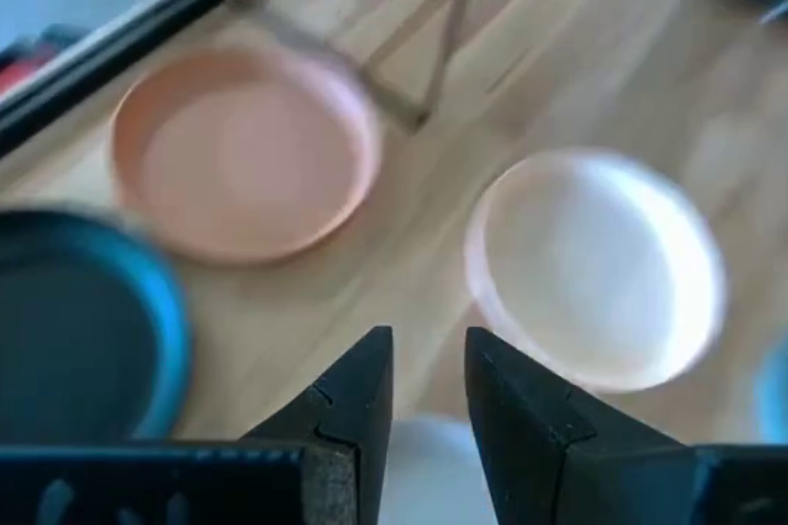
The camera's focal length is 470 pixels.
vertical offset of the dark plate seen at 56,352 from the tool axis in the tool frame? Spell it out.
Answer:
down by nine centimetres
how far is the dark plate seen at 56,352 in front of gripper along the direction its pointing
Spell it out.
Answer:
fifteen centimetres
Tell me if the dark plate seen at 56,352 is further right than the fingers.
Answer:
no
